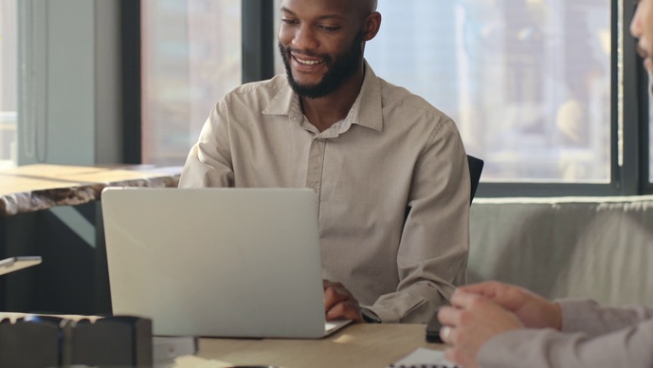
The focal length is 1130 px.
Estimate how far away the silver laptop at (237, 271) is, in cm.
180.0
